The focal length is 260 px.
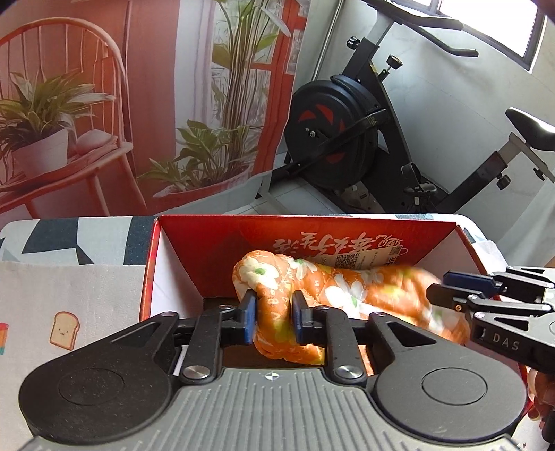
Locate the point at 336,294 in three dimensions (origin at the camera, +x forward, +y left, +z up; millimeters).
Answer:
(193, -49, -46)

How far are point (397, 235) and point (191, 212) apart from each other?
701 millimetres

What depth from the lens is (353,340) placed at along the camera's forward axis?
0.249 ft

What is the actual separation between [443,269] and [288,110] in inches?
28.35

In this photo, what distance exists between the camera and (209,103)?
593 millimetres

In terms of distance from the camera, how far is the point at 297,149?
1.162m

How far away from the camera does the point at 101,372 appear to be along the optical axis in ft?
0.167

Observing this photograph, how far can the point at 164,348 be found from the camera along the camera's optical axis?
0.074m

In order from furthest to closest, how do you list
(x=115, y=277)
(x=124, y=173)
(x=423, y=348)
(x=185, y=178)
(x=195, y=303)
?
(x=185, y=178) → (x=124, y=173) → (x=115, y=277) → (x=195, y=303) → (x=423, y=348)

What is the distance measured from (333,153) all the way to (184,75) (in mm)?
704

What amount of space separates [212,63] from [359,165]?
0.681m

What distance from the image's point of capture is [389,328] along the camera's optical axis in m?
0.082

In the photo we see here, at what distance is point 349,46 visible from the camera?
29.25 inches

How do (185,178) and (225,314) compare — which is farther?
(185,178)

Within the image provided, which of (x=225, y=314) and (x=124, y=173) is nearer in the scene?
(x=225, y=314)

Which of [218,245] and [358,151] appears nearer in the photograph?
[218,245]

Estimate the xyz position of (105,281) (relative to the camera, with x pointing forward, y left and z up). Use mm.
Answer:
(267, 205, -58)

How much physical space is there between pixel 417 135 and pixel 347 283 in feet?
3.477

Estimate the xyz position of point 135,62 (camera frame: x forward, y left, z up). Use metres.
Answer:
(0.396, 0.287, 0.358)

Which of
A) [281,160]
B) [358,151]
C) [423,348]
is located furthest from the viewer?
[281,160]

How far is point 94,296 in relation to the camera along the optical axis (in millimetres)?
251

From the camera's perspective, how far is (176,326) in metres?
0.090

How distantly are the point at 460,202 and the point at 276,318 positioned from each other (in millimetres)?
863
